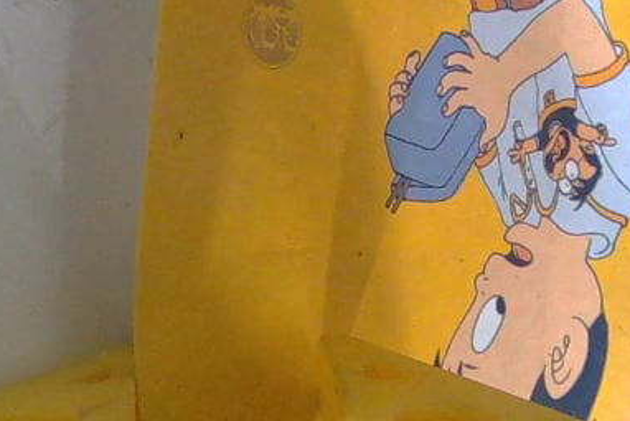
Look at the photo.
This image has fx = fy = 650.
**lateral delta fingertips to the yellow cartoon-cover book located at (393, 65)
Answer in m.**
right: 0.022

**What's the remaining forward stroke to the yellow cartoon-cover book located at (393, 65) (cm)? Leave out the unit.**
1.9

